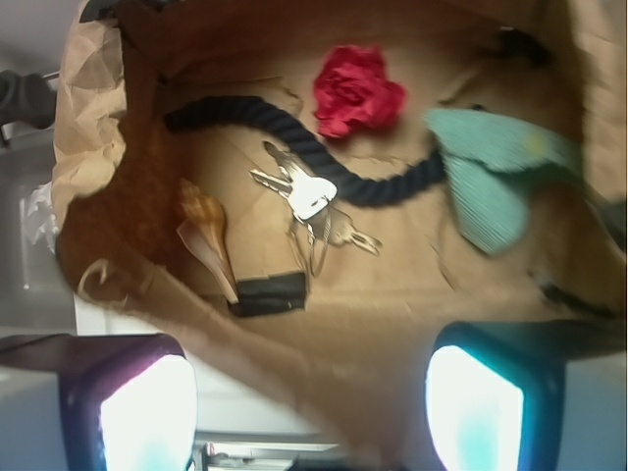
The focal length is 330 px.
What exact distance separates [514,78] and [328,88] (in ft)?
0.40

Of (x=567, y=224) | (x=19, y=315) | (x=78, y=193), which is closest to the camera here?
(x=78, y=193)

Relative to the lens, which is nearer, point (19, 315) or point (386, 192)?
point (386, 192)

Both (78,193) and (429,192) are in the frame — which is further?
(429,192)

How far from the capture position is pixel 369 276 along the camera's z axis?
0.22 meters

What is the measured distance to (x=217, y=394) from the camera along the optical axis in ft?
0.75

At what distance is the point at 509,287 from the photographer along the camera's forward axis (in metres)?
0.20

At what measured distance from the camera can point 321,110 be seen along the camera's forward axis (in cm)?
20.4

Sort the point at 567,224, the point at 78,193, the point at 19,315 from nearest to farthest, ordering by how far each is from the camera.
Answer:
the point at 78,193
the point at 567,224
the point at 19,315

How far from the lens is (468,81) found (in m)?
0.20

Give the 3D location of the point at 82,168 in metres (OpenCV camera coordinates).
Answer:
(-0.084, -0.028, 0.122)

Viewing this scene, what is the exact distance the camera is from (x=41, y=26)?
22.3 centimetres

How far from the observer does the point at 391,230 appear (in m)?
0.22

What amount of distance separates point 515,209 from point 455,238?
0.04 meters

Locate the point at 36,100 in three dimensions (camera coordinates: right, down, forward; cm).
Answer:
(-21.9, -11.7, 24.9)

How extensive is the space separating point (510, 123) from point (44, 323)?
37.9 cm

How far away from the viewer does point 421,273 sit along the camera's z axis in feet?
0.70

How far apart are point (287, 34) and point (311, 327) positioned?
19.9 centimetres

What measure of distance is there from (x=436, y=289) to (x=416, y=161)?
8.7 centimetres

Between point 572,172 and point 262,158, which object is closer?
point 572,172

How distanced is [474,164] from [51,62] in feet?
1.11

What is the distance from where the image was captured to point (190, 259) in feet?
0.73

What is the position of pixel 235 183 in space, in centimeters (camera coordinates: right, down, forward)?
(-4.4, -4.0, 22.6)
